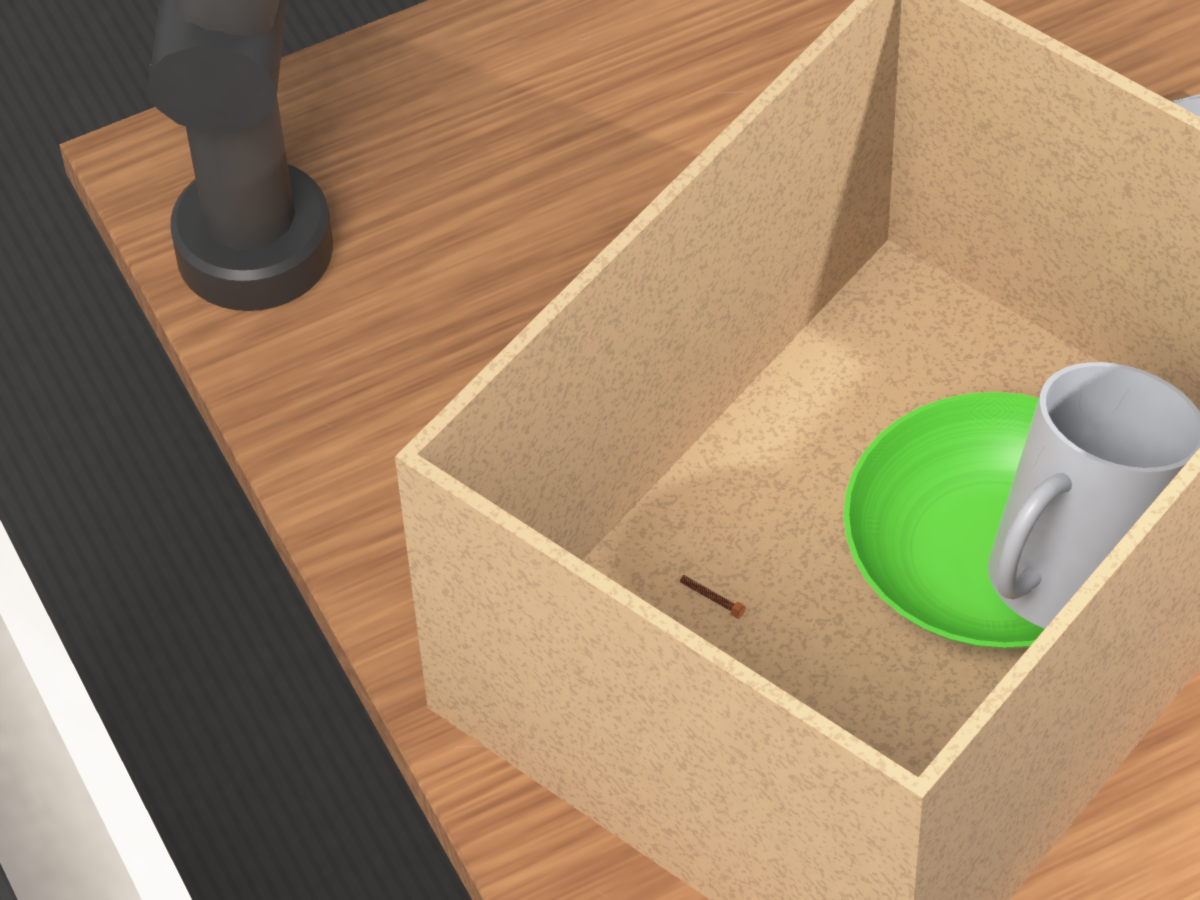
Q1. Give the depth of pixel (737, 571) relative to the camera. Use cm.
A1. 187 centimeters.

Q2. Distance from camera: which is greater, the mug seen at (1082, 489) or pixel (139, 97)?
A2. Pixel (139, 97).

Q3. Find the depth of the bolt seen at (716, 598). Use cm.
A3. 186 centimeters.

